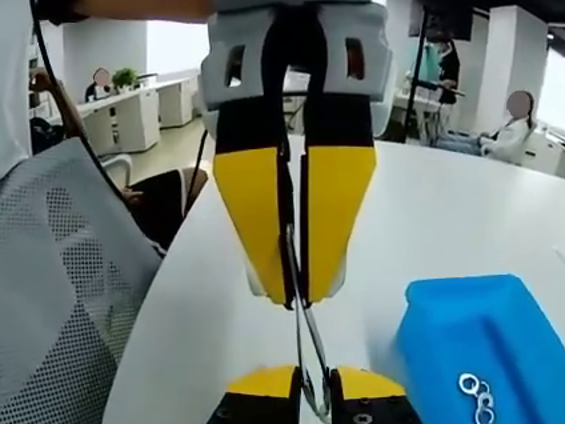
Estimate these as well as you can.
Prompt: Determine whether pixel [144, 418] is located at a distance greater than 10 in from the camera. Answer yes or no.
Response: no

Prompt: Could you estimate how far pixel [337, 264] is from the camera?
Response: Its depth is about 8.1 cm.

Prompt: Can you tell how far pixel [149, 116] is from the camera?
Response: Approximately 298.8 cm.

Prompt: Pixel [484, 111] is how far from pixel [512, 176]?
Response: Around 376.2 cm, point to point.

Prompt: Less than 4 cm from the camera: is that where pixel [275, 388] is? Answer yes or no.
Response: no

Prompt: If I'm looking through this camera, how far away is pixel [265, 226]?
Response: The camera is 8.4 cm from pixel [265, 226].

